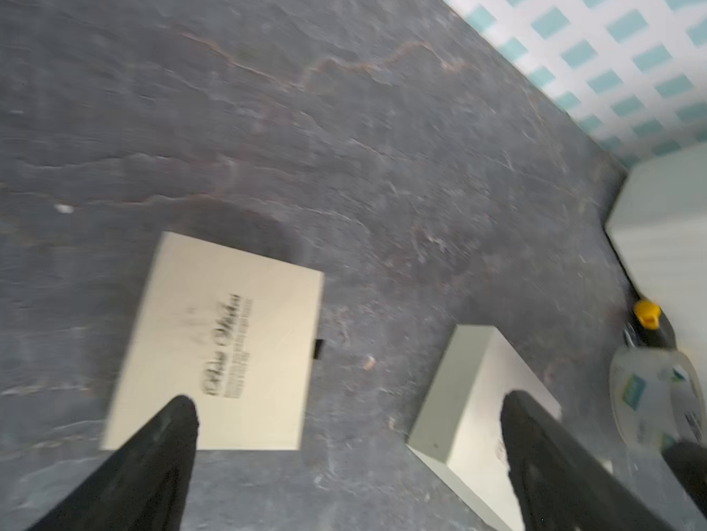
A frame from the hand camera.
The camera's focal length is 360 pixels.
Operator: Grasp planning: width of the tall cream box @ (227, 313), in meters? Leave out the unit.
Robot: 0.081
